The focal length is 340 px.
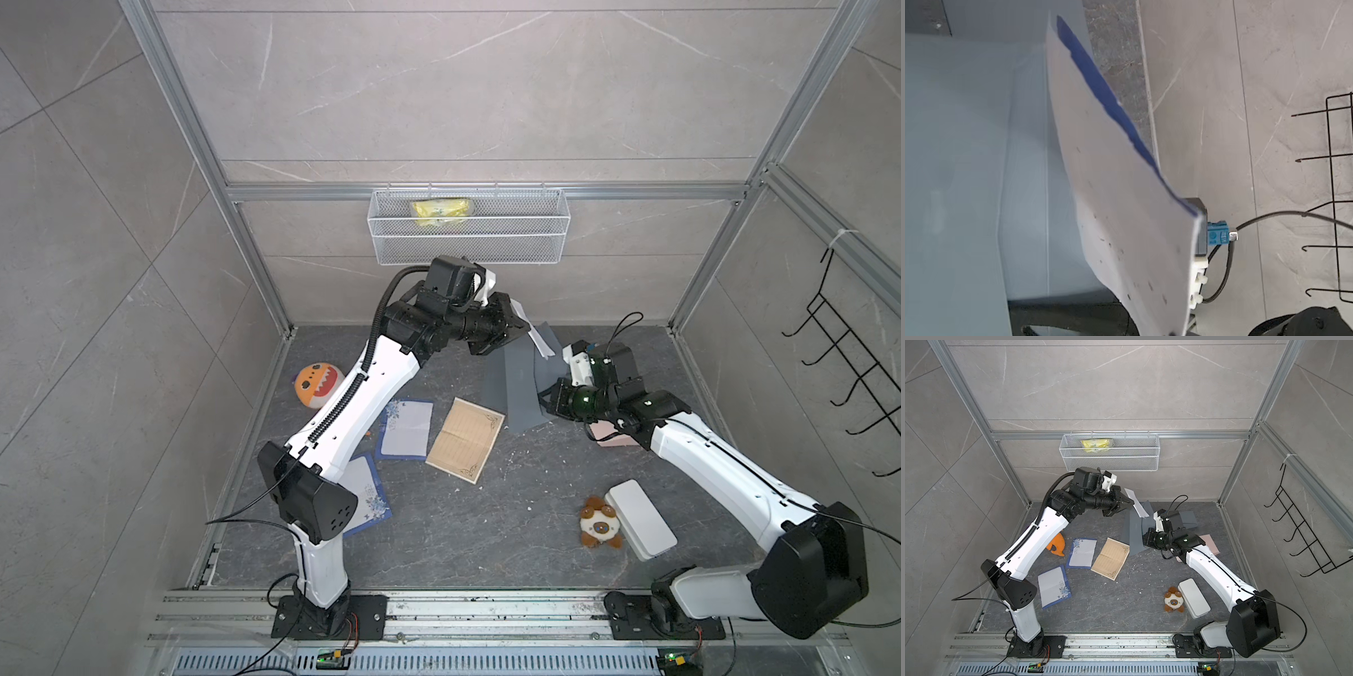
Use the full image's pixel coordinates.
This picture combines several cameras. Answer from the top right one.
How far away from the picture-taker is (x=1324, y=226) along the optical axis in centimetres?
57.6

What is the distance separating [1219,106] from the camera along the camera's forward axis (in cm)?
68.7

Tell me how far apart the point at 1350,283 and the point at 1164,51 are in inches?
22.76

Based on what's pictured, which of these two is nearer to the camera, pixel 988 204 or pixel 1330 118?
pixel 988 204

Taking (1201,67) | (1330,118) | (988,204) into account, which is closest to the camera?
(988,204)

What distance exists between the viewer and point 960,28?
43.2cm

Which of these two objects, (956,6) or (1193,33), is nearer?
(956,6)

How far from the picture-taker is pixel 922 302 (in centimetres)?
23.0

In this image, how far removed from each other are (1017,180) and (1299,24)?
1.844ft

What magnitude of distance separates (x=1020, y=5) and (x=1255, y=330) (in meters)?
0.474

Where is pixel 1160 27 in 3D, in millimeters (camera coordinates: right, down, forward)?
(76, -293, 756)

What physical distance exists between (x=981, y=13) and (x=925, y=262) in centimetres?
32.9

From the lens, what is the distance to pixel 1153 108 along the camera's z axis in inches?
31.42

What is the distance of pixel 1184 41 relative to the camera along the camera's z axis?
72.3 centimetres

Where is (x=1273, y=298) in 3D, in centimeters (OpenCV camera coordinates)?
(29.8, 24.9, 65.9)

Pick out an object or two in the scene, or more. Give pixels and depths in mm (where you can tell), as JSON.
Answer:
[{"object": "envelope", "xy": [927, 221], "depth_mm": 224}, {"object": "letter paper", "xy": [1116, 196]}]

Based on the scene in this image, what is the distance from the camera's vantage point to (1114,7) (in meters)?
0.644

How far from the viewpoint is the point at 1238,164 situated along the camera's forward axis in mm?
677
